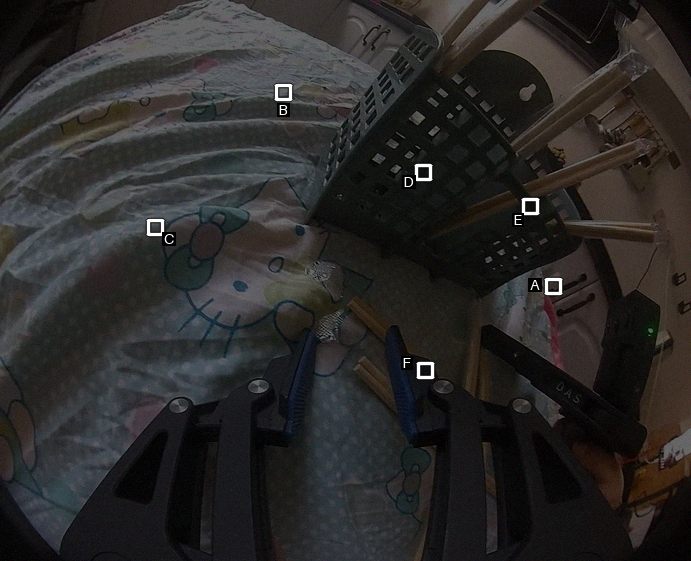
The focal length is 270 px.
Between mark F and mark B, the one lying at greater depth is mark B.
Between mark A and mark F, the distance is seventy-one centimetres.
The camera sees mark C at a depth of nine centimetres.
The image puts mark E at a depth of thirteen centimetres.
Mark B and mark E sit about twenty-one centimetres from each other.
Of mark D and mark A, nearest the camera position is mark D.
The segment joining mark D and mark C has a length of twelve centimetres.
